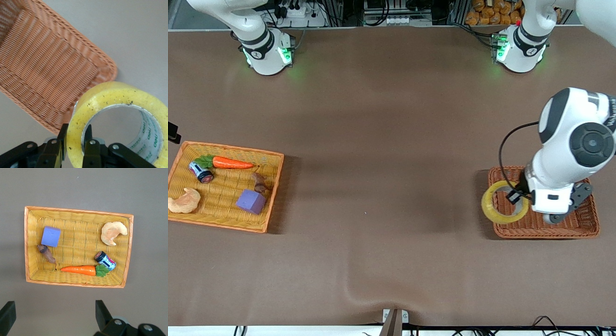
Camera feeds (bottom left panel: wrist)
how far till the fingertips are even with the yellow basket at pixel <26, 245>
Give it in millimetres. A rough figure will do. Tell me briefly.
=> About 337 millimetres along the axis.
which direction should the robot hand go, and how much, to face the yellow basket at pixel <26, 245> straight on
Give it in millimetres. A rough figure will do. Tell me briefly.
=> 126 millimetres left and 47 millimetres up in the tool frame.
